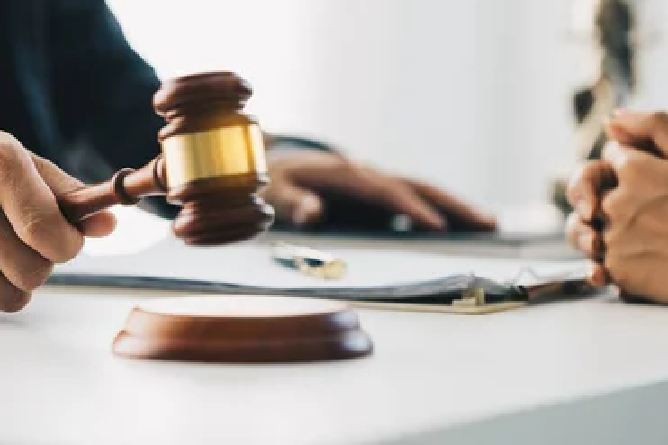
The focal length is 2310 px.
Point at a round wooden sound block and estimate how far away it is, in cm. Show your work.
Location: (242, 330)
Edge pixels: (117, 334), (368, 336)
Size in the image = sqrt((368 - 117)**2 + (336 - 334)**2) = 251 px
True size ~ 10.2 cm
Depth = focal length * true size / size in the image = 2310 * 10.2 / 251 = 93.9 cm
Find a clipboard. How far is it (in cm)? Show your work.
Location: (353, 287)
Edge pixels: (56, 271), (591, 292)
Size in the image = sqrt((591 - 56)**2 + (292 - 271)**2) = 535 px
True size ~ 26.8 cm
Depth = focal length * true size / size in the image = 2310 * 26.8 / 535 = 115.7 cm
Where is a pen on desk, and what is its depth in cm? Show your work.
Location: (308, 260)
Edge pixels: (272, 249), (344, 272)
Size in the image = sqrt((344 - 272)**2 + (272 - 249)**2) = 76 px
True size ~ 3.8 cm
Depth = focal length * true size / size in the image = 2310 * 3.8 / 76 = 115.5 cm
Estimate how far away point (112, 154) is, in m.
1.671
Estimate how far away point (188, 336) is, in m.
0.936
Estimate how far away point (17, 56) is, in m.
1.596
